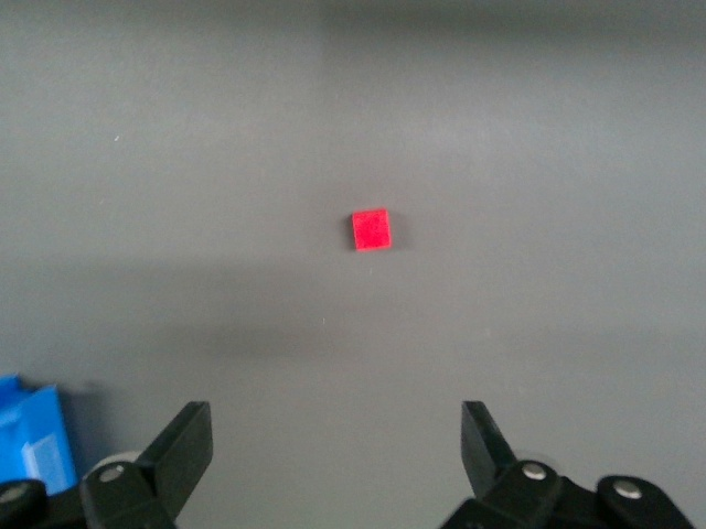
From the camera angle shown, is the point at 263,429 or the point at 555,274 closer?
the point at 555,274

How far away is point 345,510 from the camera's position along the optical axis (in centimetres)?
54.4

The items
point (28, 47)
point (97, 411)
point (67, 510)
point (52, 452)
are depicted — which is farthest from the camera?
point (97, 411)

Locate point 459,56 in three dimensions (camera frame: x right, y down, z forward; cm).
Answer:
(10.4, -21.0, 42.5)

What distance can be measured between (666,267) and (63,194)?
0.67 meters

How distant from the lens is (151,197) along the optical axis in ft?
1.49

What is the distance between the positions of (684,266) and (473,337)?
0.813 ft

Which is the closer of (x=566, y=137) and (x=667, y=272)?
(x=566, y=137)

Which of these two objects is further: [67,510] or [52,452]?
[52,452]

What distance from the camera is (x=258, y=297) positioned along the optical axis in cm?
48.0

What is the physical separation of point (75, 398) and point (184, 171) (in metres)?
0.31

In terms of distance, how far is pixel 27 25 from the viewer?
416 millimetres

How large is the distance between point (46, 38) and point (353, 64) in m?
0.30

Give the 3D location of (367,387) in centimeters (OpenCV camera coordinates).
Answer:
(1.4, 14.4, 50.5)

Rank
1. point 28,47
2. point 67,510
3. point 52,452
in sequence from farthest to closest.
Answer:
point 52,452 → point 28,47 → point 67,510

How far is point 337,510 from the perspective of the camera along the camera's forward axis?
1.785 feet

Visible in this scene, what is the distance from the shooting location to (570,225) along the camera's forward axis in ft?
1.52

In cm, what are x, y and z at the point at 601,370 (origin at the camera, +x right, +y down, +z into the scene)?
(29.2, 12.4, 50.3)

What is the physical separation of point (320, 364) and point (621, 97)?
431 millimetres

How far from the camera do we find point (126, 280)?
0.47 metres

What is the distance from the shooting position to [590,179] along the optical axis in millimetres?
452

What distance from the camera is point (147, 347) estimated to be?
492mm

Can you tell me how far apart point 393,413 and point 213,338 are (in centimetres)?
23.0
